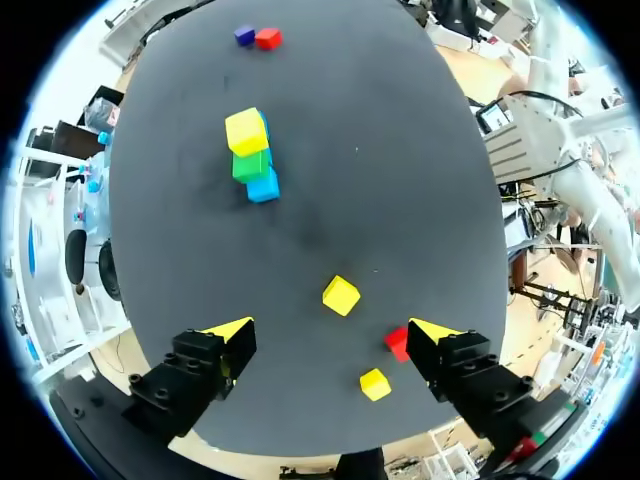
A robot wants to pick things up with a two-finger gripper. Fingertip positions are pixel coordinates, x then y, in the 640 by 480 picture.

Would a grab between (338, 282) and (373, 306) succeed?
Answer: No

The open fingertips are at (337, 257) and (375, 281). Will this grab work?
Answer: No

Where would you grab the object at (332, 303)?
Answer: [[321, 279], [357, 304]]

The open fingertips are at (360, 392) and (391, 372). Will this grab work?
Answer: Yes

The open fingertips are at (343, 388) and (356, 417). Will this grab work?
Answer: No

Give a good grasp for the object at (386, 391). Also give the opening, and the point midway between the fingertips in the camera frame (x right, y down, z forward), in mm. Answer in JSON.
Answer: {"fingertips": [[358, 389], [390, 371]], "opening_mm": 54, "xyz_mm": [64, 197, 251]}

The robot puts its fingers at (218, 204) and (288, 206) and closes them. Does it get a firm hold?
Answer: No

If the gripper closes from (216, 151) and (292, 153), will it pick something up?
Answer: Yes

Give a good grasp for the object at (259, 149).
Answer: [[228, 159], [280, 154]]

